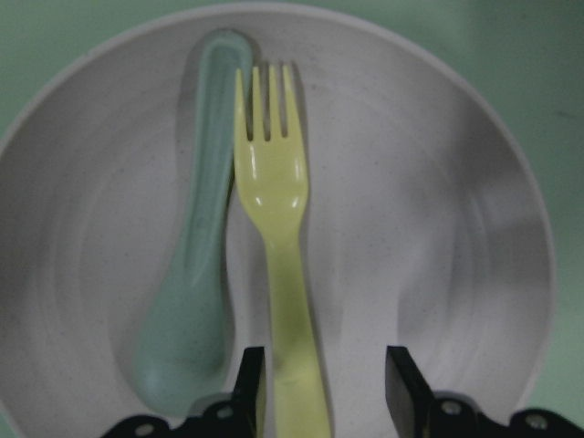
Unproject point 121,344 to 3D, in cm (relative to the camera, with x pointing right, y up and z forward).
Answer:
(-6.8, -5.0, 16.8)

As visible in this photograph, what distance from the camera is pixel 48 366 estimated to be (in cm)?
16.1

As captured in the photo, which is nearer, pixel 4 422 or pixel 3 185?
pixel 3 185

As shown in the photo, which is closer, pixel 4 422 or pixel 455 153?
pixel 455 153

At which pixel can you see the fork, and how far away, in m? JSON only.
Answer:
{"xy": [274, 200], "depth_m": 0.148}

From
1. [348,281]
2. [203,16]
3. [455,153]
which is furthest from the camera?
[348,281]

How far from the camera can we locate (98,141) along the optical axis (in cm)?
14.5

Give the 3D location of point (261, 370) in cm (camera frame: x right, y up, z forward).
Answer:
(-1.1, -5.1, 14.3)

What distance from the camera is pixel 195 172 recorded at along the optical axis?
15.0 centimetres

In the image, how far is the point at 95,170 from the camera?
14.9 cm

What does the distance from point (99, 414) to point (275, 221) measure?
0.106 meters

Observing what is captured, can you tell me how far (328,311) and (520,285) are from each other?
0.071 m

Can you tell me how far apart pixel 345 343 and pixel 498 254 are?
6.7 cm

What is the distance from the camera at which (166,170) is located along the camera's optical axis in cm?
15.3

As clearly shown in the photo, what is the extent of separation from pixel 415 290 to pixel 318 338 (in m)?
0.043

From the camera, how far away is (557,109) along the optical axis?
0.156 m

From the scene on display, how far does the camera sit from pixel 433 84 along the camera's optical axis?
132 mm

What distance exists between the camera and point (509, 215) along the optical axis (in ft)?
0.474
